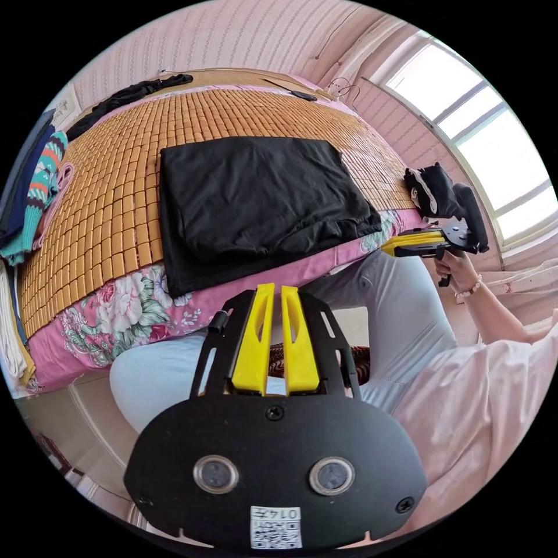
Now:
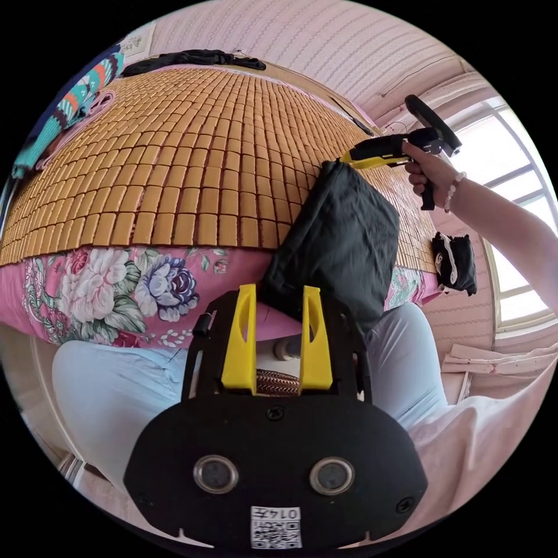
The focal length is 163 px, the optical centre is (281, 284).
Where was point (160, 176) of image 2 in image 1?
[141, 216]
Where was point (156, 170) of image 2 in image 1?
[137, 213]
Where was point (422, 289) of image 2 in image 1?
[400, 226]
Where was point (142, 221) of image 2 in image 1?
[141, 250]
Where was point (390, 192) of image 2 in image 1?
[342, 148]
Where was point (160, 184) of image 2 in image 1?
[144, 221]
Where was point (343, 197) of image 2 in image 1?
[284, 174]
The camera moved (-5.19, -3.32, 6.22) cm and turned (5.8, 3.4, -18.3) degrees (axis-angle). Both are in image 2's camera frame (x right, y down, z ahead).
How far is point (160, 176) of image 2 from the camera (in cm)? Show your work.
Match in image 1: (141, 216)
Lens distortion: too large to triangulate
Depth by eye ~ 14.2 cm
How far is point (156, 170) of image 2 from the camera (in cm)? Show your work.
Match in image 1: (137, 213)
Lens distortion: too large to triangulate
Depth by eye ~ 13.9 cm
